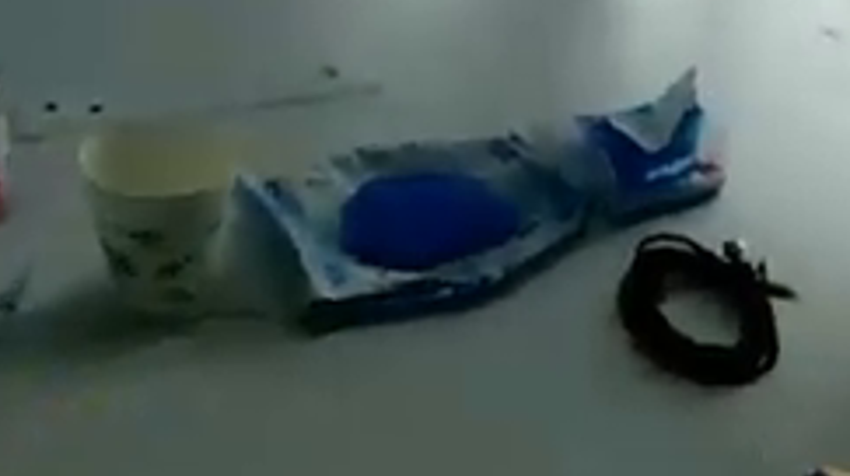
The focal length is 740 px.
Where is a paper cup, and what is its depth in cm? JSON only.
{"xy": [159, 180], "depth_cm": 32.5}
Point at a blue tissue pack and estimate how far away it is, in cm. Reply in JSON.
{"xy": [393, 229], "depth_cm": 41.6}
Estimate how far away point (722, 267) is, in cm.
42.1
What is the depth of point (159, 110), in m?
0.509
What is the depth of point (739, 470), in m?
0.297
